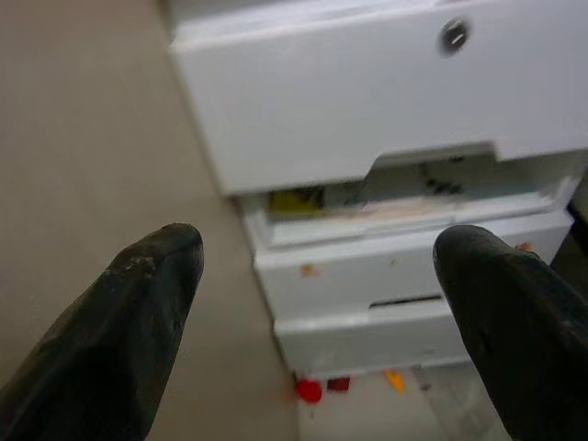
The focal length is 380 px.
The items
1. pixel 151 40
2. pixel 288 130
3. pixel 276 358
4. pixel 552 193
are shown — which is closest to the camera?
pixel 151 40

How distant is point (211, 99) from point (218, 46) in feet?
0.14

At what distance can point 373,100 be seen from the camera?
1.004 feet

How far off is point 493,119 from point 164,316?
335 mm

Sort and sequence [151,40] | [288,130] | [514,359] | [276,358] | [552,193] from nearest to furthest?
[514,359]
[151,40]
[288,130]
[552,193]
[276,358]

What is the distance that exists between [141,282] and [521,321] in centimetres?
6.8

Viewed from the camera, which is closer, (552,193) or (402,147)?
(402,147)

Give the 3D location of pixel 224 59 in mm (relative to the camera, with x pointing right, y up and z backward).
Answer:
(-54, 123, -283)

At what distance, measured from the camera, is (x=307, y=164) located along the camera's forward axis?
347 millimetres

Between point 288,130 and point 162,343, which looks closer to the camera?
point 162,343

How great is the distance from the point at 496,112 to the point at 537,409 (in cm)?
31.3

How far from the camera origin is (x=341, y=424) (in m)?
0.82

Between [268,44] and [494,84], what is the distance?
18.5 cm

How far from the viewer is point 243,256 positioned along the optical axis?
17.30 inches

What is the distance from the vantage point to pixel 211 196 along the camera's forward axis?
13.85 inches

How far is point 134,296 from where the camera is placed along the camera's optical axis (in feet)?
0.21

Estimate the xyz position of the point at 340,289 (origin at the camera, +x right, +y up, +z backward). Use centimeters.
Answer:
(6.1, -9.4, -51.1)

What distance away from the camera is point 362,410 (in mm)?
836

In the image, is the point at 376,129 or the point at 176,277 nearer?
the point at 176,277

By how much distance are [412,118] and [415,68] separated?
1.70 inches

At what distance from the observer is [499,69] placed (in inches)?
11.52

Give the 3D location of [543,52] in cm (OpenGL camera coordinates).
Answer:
(19.1, 13.0, -28.6)

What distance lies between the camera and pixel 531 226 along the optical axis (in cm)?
46.4
